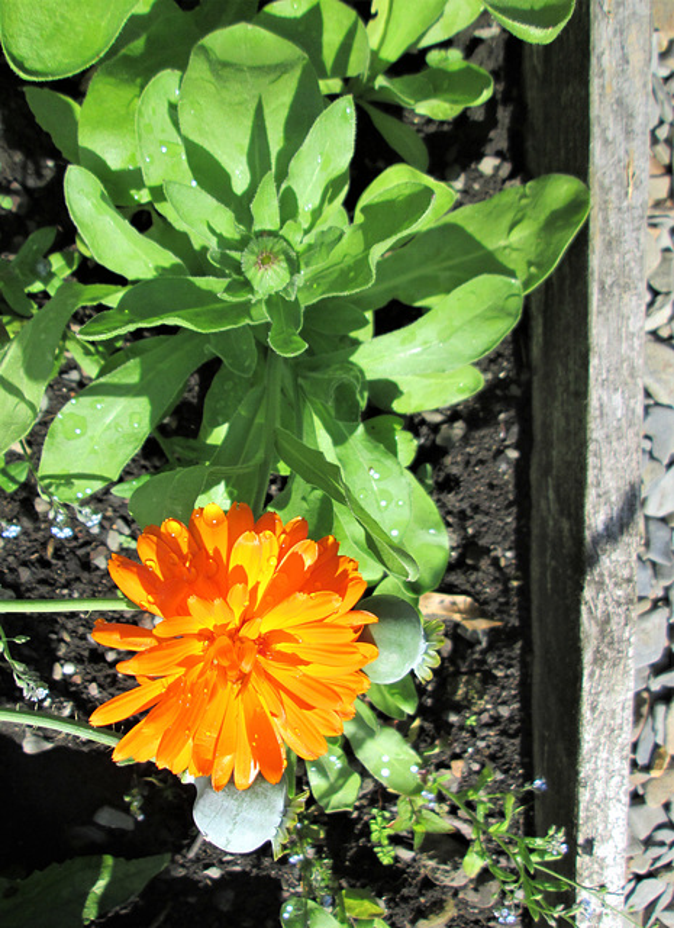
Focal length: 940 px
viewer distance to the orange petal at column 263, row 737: 224 mm.
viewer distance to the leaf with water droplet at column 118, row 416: 271 mm.
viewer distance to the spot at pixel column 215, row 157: 260 mm.
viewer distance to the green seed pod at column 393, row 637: 265 mm.
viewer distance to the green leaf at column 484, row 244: 293 mm.
